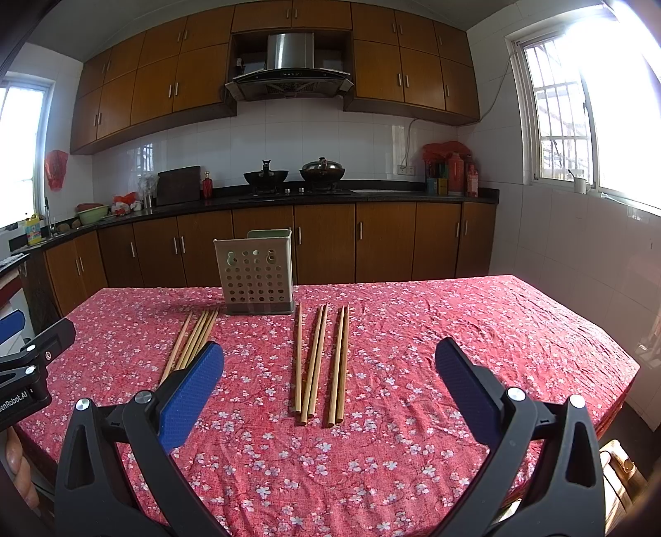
Operator: Find the depth of the point at (170, 359). Use millimeters.
Robot: The point at (170, 359) sits about 294 mm away.
Operator: Tell me the distance from the viewpoint to the point at (546, 241). Use millimeters.
Robot: That's 1176 mm.
Operator: Estimate the camera's range to the point at (185, 120). Use millimeters.
Robot: 1515 mm or so.
Operator: the depth at the point at (242, 243)? Use millimeters.
Robot: It's 390 mm away.
